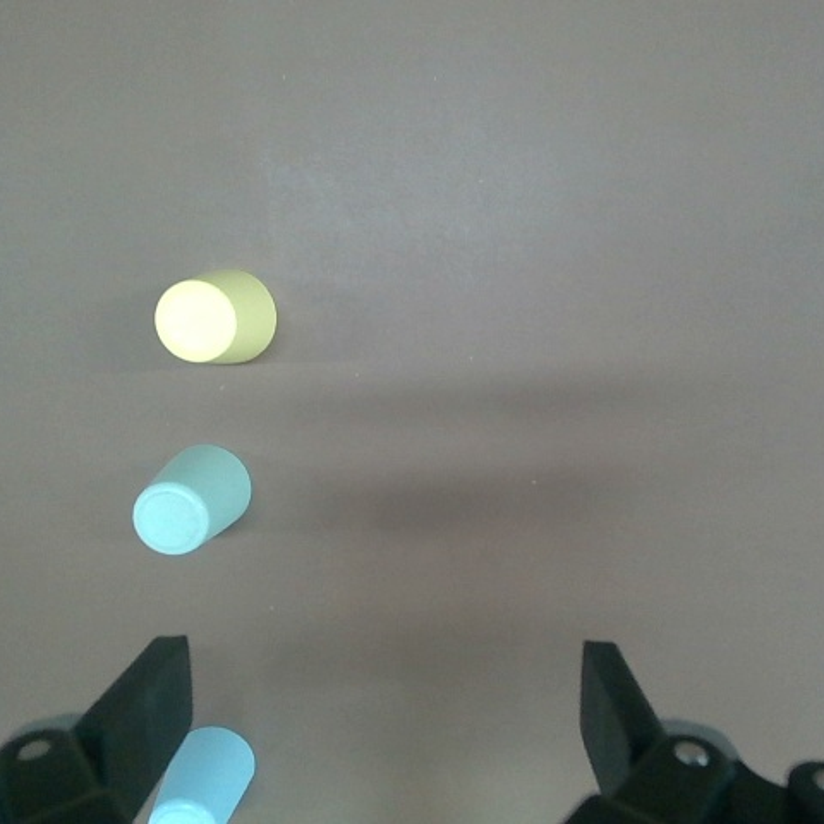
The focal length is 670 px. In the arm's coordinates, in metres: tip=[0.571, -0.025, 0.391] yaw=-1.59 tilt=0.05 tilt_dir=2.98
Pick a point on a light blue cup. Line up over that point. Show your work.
Light blue cup: at (198, 496)
Where the gripper would land: (422, 410)
Offset right in the image ≈ -0.162 m
Offset up in the image ≈ -0.049 m
Image right, in the arm's axes = (cos(yaw), sin(yaw)) = (cos(-1.59), sin(-1.59)) = (-0.019, -1.000)
Image up, in the arm's axes = (-sin(yaw), cos(yaw)) = (1.000, -0.019)
Move = offset right × image right + offset up × image up = -0.162 × (-0.019, -1.000) + (-0.049) × (1.000, -0.019) = (-0.046, 0.163) m
New position = tip + move = (0.571, -0.025) + (-0.046, 0.163) = (0.525, 0.138) m
Distance to move = √((-0.046)² + 0.163²) = 0.169 m
Lined up before moving (within 0.02 m)? 0.169 ≥ 0.02, so no
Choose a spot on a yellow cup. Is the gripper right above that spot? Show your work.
Yellow cup: at (217, 316)
Where the gripper would land: (422, 410)
Offset right in the image ≈ -0.138 m
Offset up in the image ≈ 0.080 m
Image right, in the arm's axes = (cos(yaw), sin(yaw)) = (cos(-1.59), sin(-1.59)) = (-0.019, -1.000)
Image up, in the arm's axes = (-sin(yaw), cos(yaw)) = (1.000, -0.019)
Move = offset right × image right + offset up × image up = -0.138 × (-0.019, -1.000) + 0.080 × (1.000, -0.019) = (0.083, 0.136) m
New position = tip + move = (0.571, -0.025) + (0.083, 0.136) = (0.654, 0.111) m
Distance to move = √(0.083² + 0.136²) = 0.159 m
Lined up (within 0.02 m)? 0.159 ≥ 0.02, so no
